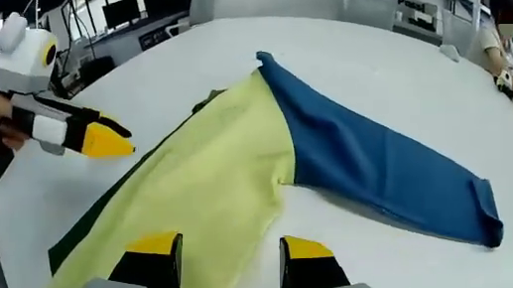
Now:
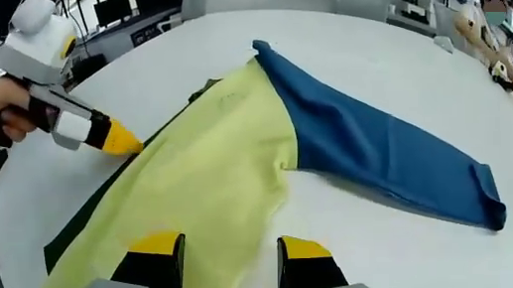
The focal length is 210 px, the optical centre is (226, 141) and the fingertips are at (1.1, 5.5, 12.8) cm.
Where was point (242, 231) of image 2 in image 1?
[238, 241]
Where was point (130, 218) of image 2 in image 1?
[132, 225]
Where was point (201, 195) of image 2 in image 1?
[201, 205]
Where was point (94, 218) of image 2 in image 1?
[99, 224]
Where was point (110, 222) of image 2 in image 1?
[114, 229]
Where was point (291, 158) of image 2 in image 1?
[288, 173]
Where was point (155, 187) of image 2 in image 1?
[157, 195]
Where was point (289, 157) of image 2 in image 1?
[286, 172]
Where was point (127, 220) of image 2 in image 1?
[129, 227]
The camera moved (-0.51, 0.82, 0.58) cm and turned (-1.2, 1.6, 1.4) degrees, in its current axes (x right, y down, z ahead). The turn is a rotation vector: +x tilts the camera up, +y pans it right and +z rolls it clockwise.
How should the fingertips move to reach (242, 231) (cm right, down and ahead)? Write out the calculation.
Match in image 1: (238, 241)
Lens distortion: small
Without the rotation = (238, 241) rotated by (1.2, -1.6, -1.4) degrees = (234, 235)
Parallax in x = 234 - 242 = -8 px, too small to triangulate
Estimated depth ≈ 13.1 cm
Right of the camera ≈ 1.1 cm
Down from the camera ≈ 6.0 cm
Offset = (right, down, depth) - fingertips = (1.1, 6.0, 13.1) - (1.1, 5.5, 12.8) = (0.0, 0.5, 0.3) cm
Between the fingers? yes
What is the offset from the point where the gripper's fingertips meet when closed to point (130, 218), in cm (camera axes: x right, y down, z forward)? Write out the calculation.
Match in image 1: (132, 225)
Lens distortion: too large to triangulate
Estimated depth ≈ 13.7 cm
Right of the camera ≈ -7.1 cm
Down from the camera ≈ 5.8 cm
Offset = (right, down, depth) - fingertips = (-7.1, 5.8, 13.7) - (1.1, 5.5, 12.8) = (-8.2, 0.3, 0.9) cm
Between the fingers? no
